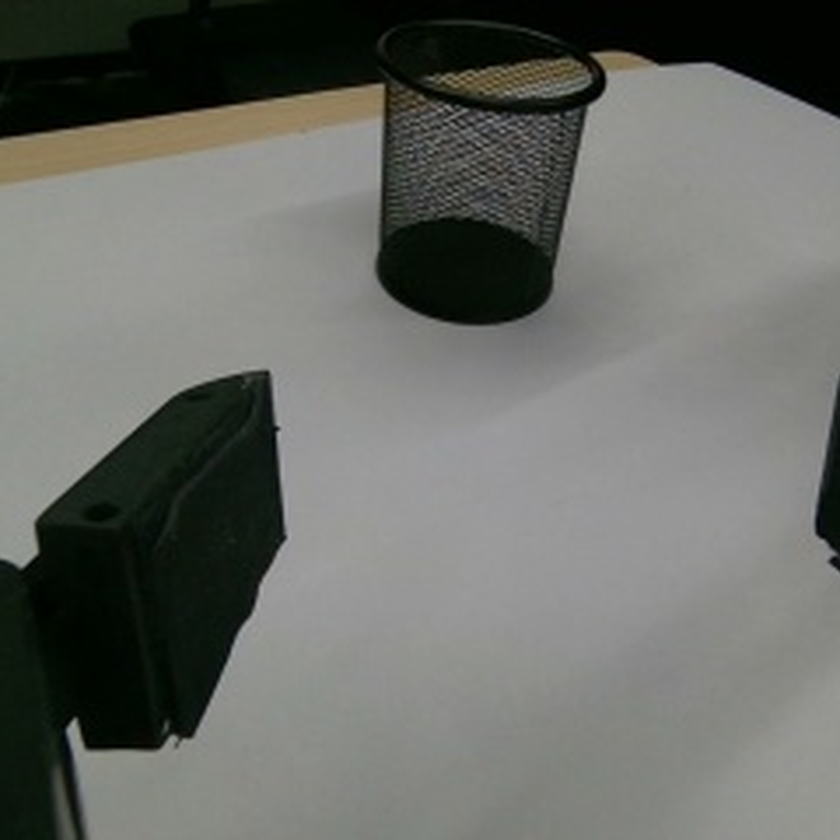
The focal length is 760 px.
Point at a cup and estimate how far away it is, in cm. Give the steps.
Pixel: (491, 264)
Endpoints: (384, 171), (573, 174)
Size in pixels = sqrt((573 - 384)^2 + (174 - 171)^2) = 189 px
Actual size: about 7.5 cm
Distance from the camera = focal length * actual size / size in pixels = 760 * 7.5 / 189 = 30.2 cm
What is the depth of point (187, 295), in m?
0.320
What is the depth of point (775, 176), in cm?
49.3
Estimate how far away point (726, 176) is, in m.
0.482
